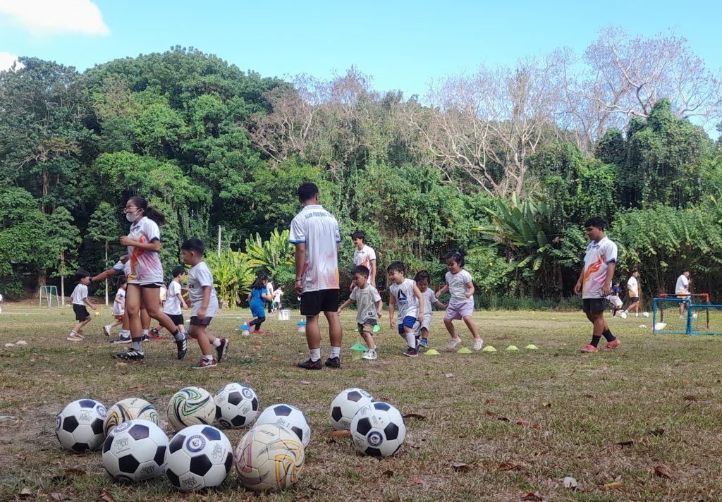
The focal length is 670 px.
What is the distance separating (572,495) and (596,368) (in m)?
5.02

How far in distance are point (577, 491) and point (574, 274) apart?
28593 mm

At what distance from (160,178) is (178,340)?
38.1 metres

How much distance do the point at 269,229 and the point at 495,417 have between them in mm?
46319

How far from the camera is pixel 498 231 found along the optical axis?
31703 millimetres

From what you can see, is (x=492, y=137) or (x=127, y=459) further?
(x=492, y=137)

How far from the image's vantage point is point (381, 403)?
4.30 m

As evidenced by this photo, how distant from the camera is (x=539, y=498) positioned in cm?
329

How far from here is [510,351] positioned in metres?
10.3

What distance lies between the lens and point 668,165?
29344mm

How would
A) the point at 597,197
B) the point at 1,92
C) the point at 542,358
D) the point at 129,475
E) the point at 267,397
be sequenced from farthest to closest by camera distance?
the point at 1,92 > the point at 597,197 > the point at 542,358 > the point at 267,397 > the point at 129,475

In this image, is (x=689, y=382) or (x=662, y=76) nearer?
(x=689, y=382)

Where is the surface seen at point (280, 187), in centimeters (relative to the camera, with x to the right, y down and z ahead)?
(-553, -437, 4581)

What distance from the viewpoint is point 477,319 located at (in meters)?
21.1

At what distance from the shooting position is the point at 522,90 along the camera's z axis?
43.3 meters

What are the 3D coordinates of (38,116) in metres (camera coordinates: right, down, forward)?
(-24.50, -10.20, 50.78)

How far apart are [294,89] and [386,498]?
51.5m

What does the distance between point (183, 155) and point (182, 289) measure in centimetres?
3921

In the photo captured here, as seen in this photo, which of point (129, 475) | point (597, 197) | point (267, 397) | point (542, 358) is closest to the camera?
point (129, 475)

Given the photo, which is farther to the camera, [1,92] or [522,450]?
[1,92]

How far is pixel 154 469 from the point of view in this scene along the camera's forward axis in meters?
3.61

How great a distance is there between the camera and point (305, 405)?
5.66m

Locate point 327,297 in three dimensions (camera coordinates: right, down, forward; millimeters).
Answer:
(-405, 568, 8094)
